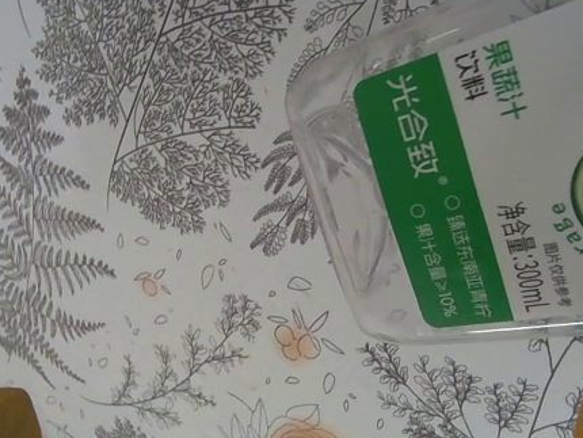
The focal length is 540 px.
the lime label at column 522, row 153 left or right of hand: right
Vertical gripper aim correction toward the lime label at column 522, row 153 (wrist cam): up
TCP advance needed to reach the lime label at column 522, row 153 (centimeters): 2.0
